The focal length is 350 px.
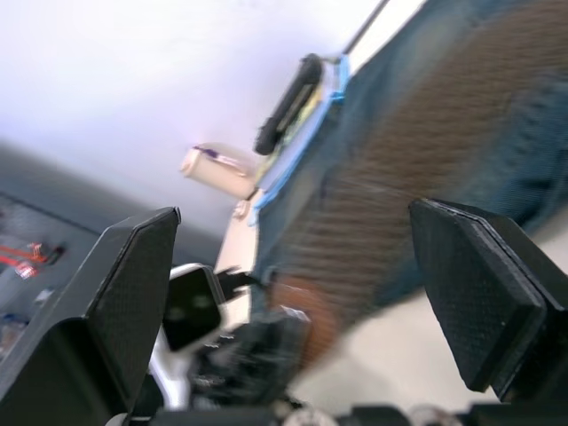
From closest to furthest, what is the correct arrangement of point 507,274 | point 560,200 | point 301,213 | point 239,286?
point 507,274 → point 560,200 → point 239,286 → point 301,213

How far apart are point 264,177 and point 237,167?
0.616 ft

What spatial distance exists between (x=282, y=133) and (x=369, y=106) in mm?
278

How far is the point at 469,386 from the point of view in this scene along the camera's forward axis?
0.237 ft

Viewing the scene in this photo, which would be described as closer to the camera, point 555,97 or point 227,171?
point 555,97

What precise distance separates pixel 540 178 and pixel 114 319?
0.692 ft

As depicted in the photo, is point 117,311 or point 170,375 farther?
point 170,375

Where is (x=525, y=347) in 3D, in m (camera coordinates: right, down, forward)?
(0.043, 0.024, 0.060)

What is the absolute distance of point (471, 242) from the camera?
0.07 metres

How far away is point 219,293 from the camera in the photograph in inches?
8.49

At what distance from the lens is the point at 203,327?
0.20 meters

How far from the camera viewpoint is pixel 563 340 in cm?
5.7

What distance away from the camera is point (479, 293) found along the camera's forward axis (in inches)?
2.67

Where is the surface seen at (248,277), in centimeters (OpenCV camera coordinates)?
(-2.4, 4.6, 24.2)

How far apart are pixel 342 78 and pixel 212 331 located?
0.54 meters

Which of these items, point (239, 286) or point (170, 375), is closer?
point (170, 375)

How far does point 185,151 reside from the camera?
91.5cm

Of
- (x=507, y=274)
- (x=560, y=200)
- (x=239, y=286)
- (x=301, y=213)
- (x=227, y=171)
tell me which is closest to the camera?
(x=507, y=274)

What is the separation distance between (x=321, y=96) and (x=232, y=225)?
1.568ft

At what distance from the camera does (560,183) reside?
173 millimetres

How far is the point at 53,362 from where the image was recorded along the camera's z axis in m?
0.06

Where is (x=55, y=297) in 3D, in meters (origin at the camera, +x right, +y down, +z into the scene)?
(-0.041, 0.016, 0.062)

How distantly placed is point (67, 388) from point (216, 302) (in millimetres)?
155
